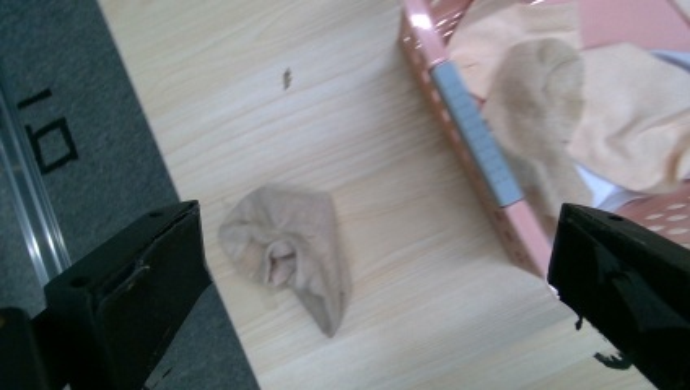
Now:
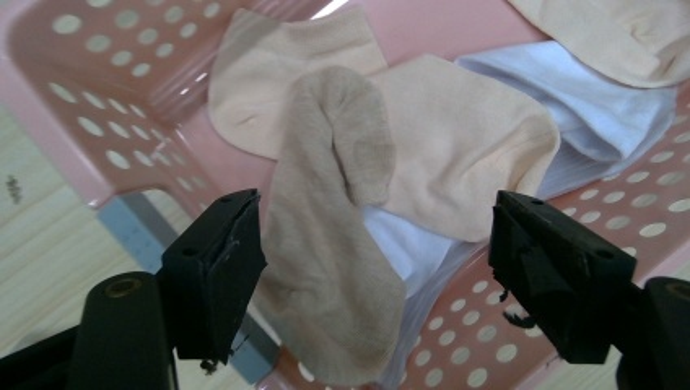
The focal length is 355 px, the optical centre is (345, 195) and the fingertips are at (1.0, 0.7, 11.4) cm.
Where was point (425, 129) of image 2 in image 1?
[613, 95]
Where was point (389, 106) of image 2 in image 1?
[588, 73]
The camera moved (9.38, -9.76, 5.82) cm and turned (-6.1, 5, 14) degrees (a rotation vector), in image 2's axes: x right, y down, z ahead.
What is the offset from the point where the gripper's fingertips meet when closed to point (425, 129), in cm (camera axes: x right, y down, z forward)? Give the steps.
Match in image 1: (613, 95)
Lens distortion: small
With the camera's turn undone = (613, 95) rotated by (6.1, -5, -14) degrees = (543, 2)
Disparity in y = 2 − 129 = -127 px
Pixels from centre = 2 − 195 = -193 px
Depth = (focal length × move down − pixels from centre × move ahead) / disparity = (355 × (-9.76) − (-193) × 5.82) / (-127) = (-3464.8 − (-1123.26)) / (-127) = -2341.54 / (-127) = 18.4 cm
Right of the camera = (x − centre x) × depth / focal length = (425 − 345) × 18.4 / 355 = 4.1 cm
Down from the camera = (y − centre y) × depth / focal length = (129 − 195) × 18.4 / 355 = -3.4 cm
From the fingertips = (right, down, depth) − fingertips = (4.1, -3.4, 18.4) − (1.0, 0.7, 11.4) = (3.1, -4.1, 7.0) cm
Between the fingers? no
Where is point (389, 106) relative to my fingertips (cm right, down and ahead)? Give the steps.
Match in image 1: (588, 73)
Lens distortion: small
With the camera's turn undone = (588, 73) rotated by (6.1, -5, -14) degrees = (516, -16)
Disparity in x = 516 − 389 = 127 px
Pixels from centre = 516 − 345 = 171 px
Depth = (focal length × move right − pixels from centre × move ahead) / disparity = (355 × 9.38 − 171 × 5.82) / 127 = (3329.9 − 995.22) / 127 = 2334.68 / 127 = 18.4 cm
Right of the camera = (x − centre x) × depth / focal length = (389 − 345) × 18.4 / 355 = 2.3 cm
Down from the camera = (y − centre y) × depth / focal length = (106 − 195) × 18.4 / 355 = -4.6 cm
From the fingertips = (right, down, depth) − fingertips = (2.3, -4.6, 18.4) − (1.0, 0.7, 11.4) = (1.3, -5.3, 7.0) cm
Between the fingers? no
